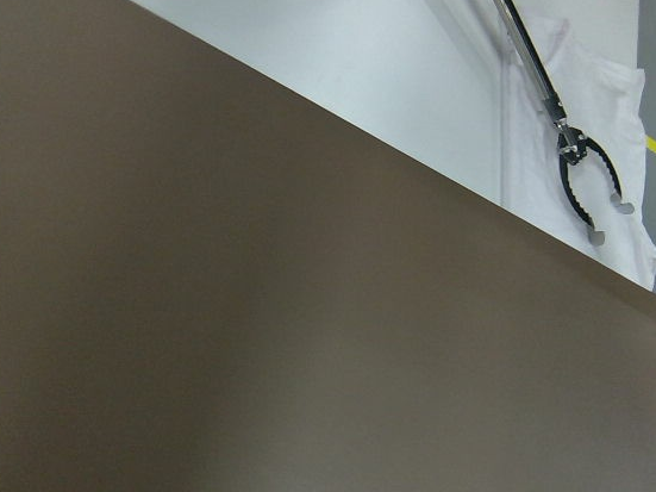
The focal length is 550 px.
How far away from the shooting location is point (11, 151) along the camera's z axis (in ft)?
1.01

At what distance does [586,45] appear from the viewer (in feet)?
2.50

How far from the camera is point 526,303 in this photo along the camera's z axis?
46.2 centimetres

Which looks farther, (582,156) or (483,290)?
(582,156)

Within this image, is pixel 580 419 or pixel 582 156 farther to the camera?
pixel 582 156

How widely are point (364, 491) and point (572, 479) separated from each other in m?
0.19

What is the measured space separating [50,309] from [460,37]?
0.55 m

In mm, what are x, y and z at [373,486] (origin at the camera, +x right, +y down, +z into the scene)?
(29, 156, 356)

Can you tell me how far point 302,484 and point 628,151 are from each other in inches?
25.19

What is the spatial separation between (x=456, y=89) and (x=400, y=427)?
0.41m

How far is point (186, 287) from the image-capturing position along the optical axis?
33.9 centimetres

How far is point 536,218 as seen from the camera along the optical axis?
24.92 inches

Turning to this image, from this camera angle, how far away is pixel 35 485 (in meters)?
0.28

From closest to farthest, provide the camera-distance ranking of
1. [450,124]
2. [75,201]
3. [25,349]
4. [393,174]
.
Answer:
[25,349], [75,201], [393,174], [450,124]

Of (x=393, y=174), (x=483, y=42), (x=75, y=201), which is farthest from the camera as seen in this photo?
(x=483, y=42)

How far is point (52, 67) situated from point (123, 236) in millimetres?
111

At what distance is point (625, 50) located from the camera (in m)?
0.81

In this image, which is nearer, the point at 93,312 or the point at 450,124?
the point at 93,312

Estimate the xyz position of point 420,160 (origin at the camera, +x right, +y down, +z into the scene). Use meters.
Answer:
(0.100, -0.092, 0.586)

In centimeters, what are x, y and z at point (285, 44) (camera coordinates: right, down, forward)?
(-4.2, -19.7, 53.9)

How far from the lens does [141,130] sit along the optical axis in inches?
13.72

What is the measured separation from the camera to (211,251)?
35.2 cm

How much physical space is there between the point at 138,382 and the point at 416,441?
0.19m
